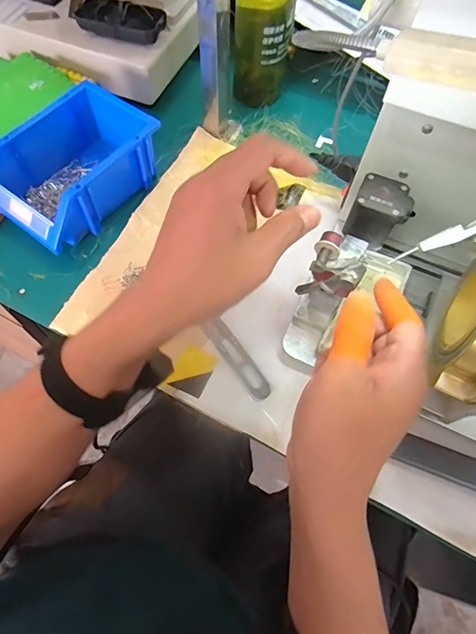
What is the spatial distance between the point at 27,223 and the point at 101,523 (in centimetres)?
35.0

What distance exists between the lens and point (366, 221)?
0.390m

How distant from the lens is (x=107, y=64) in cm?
53.0

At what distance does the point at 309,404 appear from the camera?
248 millimetres

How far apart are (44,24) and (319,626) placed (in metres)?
0.744

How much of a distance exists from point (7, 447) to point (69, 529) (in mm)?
252

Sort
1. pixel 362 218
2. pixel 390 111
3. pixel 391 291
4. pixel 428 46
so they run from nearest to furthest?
pixel 428 46
pixel 391 291
pixel 390 111
pixel 362 218

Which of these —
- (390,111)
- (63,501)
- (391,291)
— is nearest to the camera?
(391,291)

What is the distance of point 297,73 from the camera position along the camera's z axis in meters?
0.611

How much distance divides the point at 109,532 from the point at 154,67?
1.855 feet

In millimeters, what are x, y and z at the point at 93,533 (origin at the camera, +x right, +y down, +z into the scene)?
(-163, 244, 471)

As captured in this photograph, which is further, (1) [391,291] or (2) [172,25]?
(2) [172,25]

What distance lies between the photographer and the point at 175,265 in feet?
0.822

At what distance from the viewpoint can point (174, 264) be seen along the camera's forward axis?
0.823ft

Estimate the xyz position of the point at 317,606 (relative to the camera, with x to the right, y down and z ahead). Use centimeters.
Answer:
(4.6, 17.1, 25.5)

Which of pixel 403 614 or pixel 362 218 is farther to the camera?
pixel 403 614

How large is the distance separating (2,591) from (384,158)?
47.4 cm

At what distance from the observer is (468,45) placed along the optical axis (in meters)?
0.167

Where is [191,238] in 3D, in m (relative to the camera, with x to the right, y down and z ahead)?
(-0.028, -0.047, 0.249)

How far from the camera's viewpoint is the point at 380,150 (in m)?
0.383

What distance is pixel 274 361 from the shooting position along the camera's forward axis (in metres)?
0.421

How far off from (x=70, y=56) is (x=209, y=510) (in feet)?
2.044

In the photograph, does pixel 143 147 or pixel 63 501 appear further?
pixel 63 501
